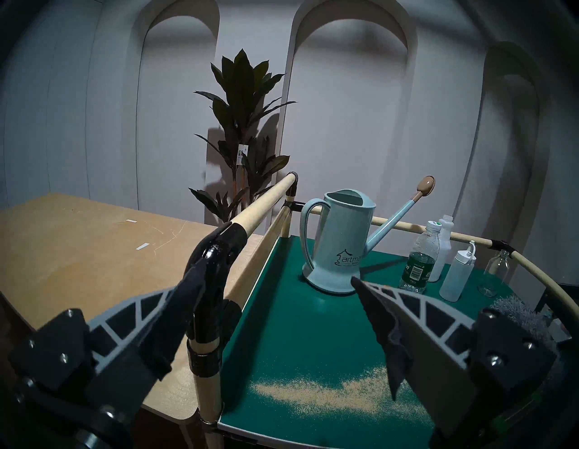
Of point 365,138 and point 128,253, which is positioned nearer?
point 128,253

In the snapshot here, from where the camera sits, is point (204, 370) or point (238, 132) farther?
point (238, 132)

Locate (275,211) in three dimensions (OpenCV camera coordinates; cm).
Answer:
(-7.3, -8.9, 177.1)

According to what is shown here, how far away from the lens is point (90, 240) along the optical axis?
1.894ft

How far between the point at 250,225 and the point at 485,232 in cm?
218.1

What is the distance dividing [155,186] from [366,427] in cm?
215.7

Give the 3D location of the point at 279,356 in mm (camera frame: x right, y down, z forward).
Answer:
(-8, 202, 319)

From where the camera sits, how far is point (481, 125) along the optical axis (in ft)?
4.479

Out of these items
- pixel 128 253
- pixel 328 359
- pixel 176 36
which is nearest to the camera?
pixel 328 359

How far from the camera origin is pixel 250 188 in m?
1.477

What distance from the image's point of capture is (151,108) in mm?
1666

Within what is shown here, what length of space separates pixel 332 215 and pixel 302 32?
5.283 feet

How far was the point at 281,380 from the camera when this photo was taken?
0.282 m

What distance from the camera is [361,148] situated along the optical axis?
1.550 m

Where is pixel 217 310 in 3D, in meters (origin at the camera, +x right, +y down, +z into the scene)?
(-0.053, 0.069, 0.169)

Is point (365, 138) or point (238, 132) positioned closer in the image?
point (238, 132)

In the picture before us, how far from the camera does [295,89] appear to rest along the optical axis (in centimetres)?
150.1

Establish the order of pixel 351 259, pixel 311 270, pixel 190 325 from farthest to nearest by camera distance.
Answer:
pixel 311 270 → pixel 351 259 → pixel 190 325

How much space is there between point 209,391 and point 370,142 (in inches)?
65.83

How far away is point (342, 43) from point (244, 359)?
1.841 metres

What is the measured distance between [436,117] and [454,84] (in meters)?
0.260

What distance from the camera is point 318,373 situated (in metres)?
0.299

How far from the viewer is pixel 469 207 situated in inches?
61.30
